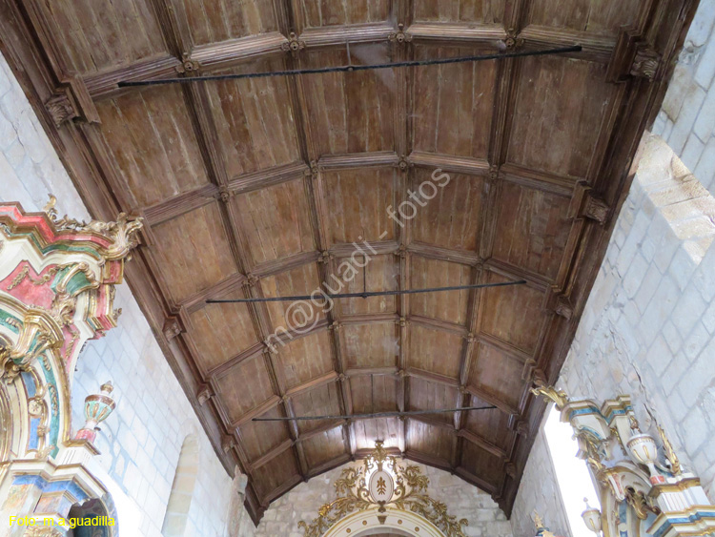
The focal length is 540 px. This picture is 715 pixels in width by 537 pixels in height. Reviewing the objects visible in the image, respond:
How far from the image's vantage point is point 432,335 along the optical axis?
948 cm

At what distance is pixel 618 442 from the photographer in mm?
4934

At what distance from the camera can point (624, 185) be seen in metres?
5.50

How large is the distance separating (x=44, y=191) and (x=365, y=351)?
6422 millimetres

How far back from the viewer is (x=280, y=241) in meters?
7.93

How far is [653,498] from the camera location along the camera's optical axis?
432cm

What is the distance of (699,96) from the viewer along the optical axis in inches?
167

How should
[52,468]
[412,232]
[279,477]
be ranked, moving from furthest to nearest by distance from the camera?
[279,477] → [412,232] → [52,468]

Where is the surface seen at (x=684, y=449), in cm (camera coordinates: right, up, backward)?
(279, -155, -459)

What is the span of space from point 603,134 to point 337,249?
4.04 metres

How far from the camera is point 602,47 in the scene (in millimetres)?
5180

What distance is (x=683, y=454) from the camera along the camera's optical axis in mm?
4609

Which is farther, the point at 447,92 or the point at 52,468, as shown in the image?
the point at 447,92

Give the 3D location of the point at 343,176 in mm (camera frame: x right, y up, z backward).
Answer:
(-194, 1286, -7559)

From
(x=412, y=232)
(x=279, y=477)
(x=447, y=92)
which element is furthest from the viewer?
(x=279, y=477)

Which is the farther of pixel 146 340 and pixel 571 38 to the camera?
pixel 146 340

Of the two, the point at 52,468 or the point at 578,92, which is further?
the point at 578,92

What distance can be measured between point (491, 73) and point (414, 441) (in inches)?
347

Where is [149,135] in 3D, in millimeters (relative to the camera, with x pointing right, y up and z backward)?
(-2361, 1502, -6098)

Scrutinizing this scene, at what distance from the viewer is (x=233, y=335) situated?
846 centimetres

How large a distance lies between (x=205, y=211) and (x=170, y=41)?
215 cm

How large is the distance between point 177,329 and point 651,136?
19.9 ft

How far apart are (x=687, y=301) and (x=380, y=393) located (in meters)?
7.40
